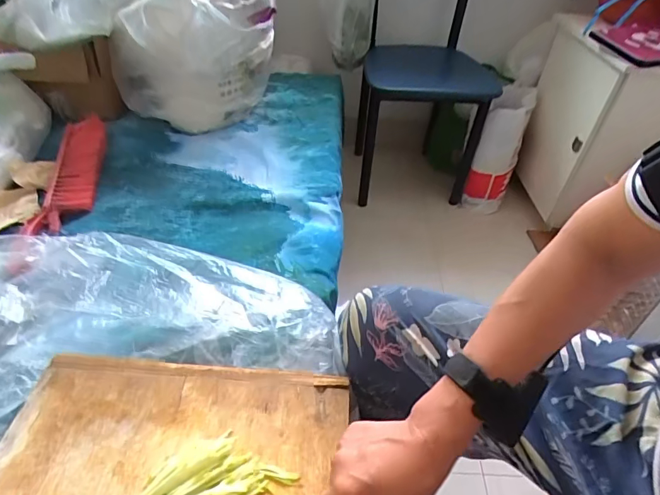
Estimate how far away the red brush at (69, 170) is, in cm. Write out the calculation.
Edges: (99, 117), (50, 233)
True size across the line of sight ≈ 23.1 cm
Size in pixels = √((99 - 50)² + (233 - 117)²) = 126 px
Focal length ≈ 440 px
Distance from the camera = focal length × true size / size in pixels = 440 × 23.1 / 126 = 80.7 cm
